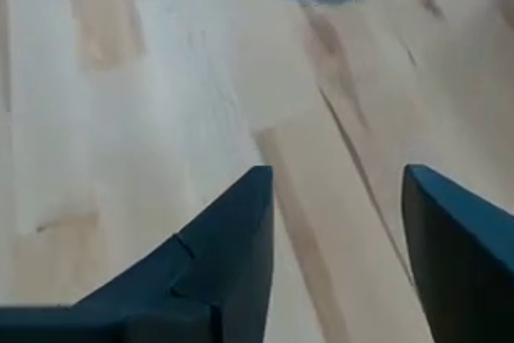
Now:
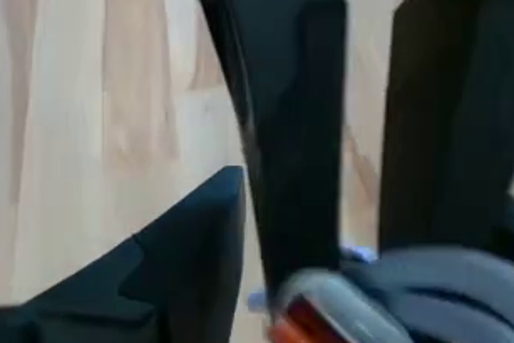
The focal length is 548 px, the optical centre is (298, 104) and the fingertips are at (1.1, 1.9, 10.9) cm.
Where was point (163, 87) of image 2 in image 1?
[126, 2]
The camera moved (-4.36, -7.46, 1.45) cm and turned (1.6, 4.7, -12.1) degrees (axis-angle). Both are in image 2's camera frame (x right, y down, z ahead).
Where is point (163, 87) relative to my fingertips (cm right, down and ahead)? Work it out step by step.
Same point in image 1: (126, 2)
Lens distortion: small
Without the rotation = (126, 2) rotated by (-1.6, -4.7, 12.1) degrees = (101, -24)
Shift in y = -24 - 87 = -111 px
Pixels from centre = -24 - 104 = -128 px
Depth = (focal length * move down - pixels from centre * move ahead) / shift = (548 * (-7.46) - (-128) * 1.45) / (-111) = (-4088.08 - (-185.6)) / (-111) = -3902.48 / (-111) = 35.2 cm
Right of the camera = (x - centre x) * depth / focal length = (163 - 298) * 35.2 / 548 = -8.7 cm
Down from the camera = (y - centre y) * depth / focal length = (87 - 104) * 35.2 / 548 = -1.1 cm
From the fingertips = (right, down, depth) - fingertips = (-8.7, -1.1, 35.2) - (1.1, 1.9, 10.9) = (-9.8, -3.0, 24.3) cm
Is that point where the fingertips would close? no
